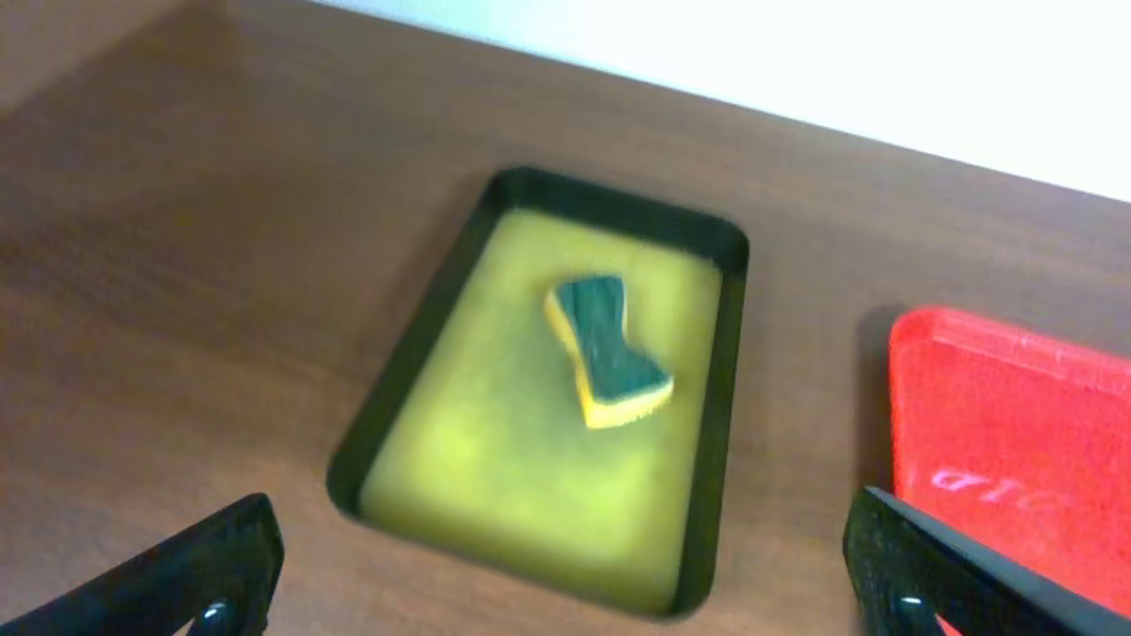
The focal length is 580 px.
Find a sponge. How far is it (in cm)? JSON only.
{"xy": [626, 386], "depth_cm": 33.0}
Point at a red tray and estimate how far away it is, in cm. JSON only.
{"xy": [1011, 400], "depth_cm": 38.8}
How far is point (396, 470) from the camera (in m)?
0.313
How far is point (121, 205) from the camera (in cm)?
41.2
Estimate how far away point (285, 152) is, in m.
0.466
